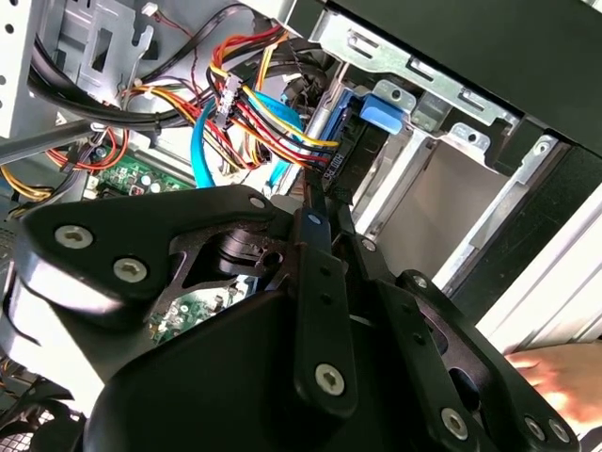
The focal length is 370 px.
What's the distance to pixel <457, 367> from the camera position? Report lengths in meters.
0.100 m.
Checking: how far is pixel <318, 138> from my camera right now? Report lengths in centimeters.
16.7 cm.
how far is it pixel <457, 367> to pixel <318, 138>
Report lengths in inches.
4.2 in.
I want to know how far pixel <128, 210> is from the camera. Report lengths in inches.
3.2 in.
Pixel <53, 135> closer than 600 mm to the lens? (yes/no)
Yes.
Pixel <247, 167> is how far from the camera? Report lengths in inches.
10.0 in.
